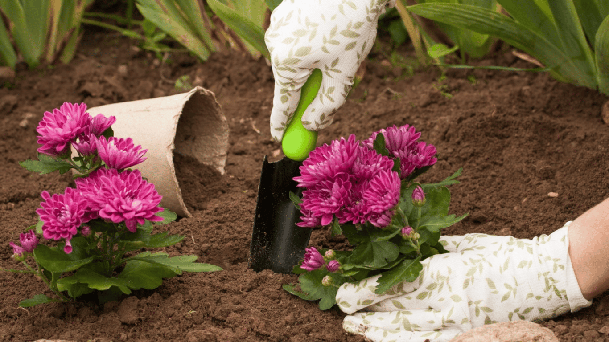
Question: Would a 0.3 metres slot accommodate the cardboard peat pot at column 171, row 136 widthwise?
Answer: yep

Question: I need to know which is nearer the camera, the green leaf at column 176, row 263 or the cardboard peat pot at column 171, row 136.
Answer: green leaf

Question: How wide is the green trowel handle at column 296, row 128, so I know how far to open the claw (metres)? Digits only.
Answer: 0.027

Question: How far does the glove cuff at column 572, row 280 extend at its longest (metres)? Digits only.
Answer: 0.076

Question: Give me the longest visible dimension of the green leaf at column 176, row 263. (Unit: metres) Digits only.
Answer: 0.087

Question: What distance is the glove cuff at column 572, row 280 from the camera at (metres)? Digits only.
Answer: 0.726

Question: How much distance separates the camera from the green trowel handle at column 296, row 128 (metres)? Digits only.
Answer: 0.819

